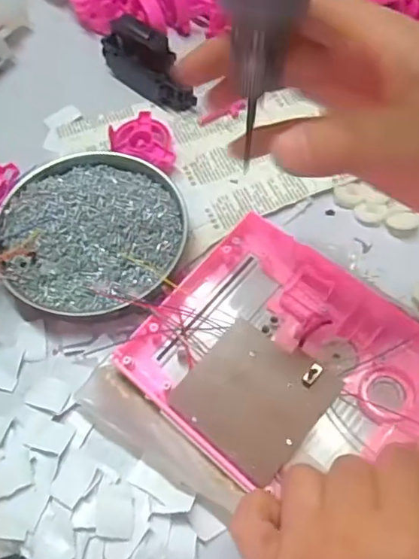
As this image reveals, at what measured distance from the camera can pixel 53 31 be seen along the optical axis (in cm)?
52.0

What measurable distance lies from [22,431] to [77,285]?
0.10 meters

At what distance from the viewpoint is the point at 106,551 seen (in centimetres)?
29.5

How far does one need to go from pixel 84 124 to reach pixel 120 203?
0.10 m

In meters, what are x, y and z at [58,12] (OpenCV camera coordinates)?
(-0.145, -0.256, 0.524)

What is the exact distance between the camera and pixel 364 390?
0.32 meters

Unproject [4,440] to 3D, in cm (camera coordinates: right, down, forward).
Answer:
(-12.7, 10.0, 32.7)

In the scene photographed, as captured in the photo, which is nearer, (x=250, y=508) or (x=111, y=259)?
(x=250, y=508)

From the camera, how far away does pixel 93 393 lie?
1.066 ft

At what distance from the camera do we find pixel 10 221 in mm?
385

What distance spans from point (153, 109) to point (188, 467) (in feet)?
1.00

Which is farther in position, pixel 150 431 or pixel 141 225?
pixel 141 225

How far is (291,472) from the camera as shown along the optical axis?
0.846 ft

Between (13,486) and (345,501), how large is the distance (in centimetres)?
19.3

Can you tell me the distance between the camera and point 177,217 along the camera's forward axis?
1.281 feet

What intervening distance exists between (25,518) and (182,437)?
0.335 ft

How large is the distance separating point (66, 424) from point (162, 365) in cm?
7.5

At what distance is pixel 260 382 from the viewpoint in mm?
313

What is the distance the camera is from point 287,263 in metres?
0.34

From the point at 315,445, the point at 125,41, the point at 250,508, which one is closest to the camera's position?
the point at 250,508

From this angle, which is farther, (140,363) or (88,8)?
(88,8)

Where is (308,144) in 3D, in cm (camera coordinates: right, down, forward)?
(3.5, -4.9, 20.0)

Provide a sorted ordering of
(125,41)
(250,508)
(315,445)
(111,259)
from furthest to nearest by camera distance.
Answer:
(125,41)
(111,259)
(315,445)
(250,508)
